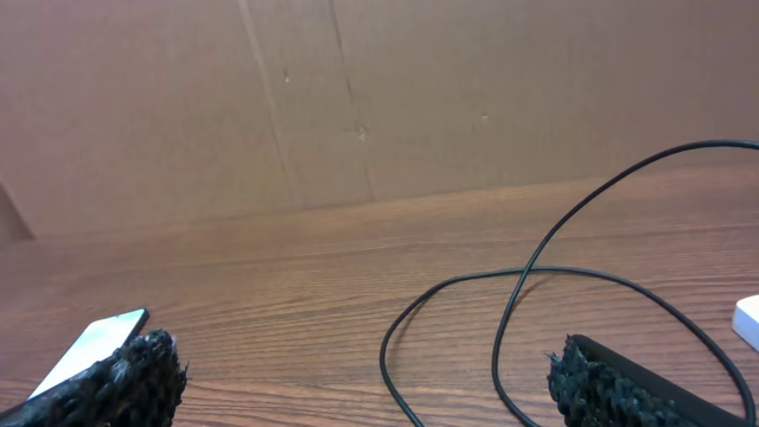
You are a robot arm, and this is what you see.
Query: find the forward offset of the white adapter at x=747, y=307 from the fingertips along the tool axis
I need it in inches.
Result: 6.1 in
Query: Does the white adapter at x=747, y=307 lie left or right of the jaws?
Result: right
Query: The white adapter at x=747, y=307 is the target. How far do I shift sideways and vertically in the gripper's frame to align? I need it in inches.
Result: right: 10.7 in, down: 4.3 in
